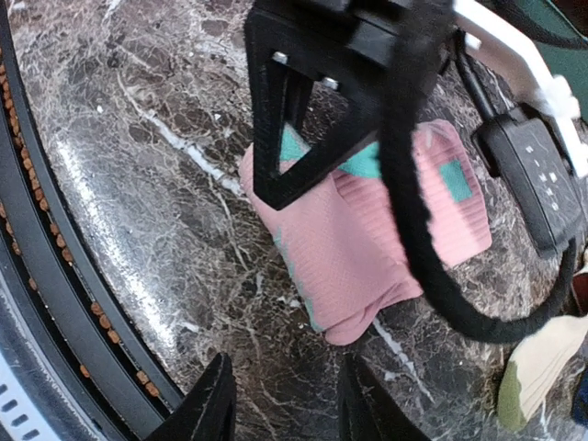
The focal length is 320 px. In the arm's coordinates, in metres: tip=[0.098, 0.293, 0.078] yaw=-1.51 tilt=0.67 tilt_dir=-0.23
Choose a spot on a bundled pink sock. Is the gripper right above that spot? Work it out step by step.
Bundled pink sock: pixel (335, 236)
Going straight down, the gripper lands at: (258, 342)
Offset right in the picture ~ 0.023 m
Offset up in the picture ~ 0.050 m
Picture right, in the arm's axes = (cos(yaw), sin(yaw)) = (cos(-1.51), sin(-1.51)) = (0.061, -0.998)
Picture up, in the arm's axes = (-sin(yaw), cos(yaw)) = (0.998, 0.061)
Move = offset right * picture right + offset up * picture up = 0.023 * (0.061, -0.998) + 0.050 * (0.998, 0.061) = (0.051, -0.020) m
New position = tip + move = (0.098, 0.293) + (0.051, -0.020) = (0.149, 0.273) m
Length of the move = sqrt(0.051**2 + (-0.020)**2) = 0.055 m
Lined up (within 0.02 m)? 0.055 >= 0.02, so no
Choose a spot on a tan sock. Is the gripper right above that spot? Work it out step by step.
Tan sock: pixel (539, 357)
Going straight down, the gripper lands at: (258, 342)
Offset right in the picture ~ 0.243 m
Offset up in the picture ~ -0.050 m
Picture right, in the arm's axes = (cos(yaw), sin(yaw)) = (cos(-1.51), sin(-1.51)) = (0.061, -0.998)
Picture up, in the arm's axes = (-sin(yaw), cos(yaw)) = (0.998, 0.061)
Move = offset right * picture right + offset up * picture up = 0.243 * (0.061, -0.998) + (-0.050) * (0.998, 0.061) = (-0.035, -0.246) m
New position = tip + move = (0.098, 0.293) + (-0.035, -0.246) = (0.063, 0.047) m
Length of the move = sqrt((-0.035)**2 + (-0.246)**2) = 0.248 m
Lined up (within 0.02 m)? 0.248 >= 0.02, so no
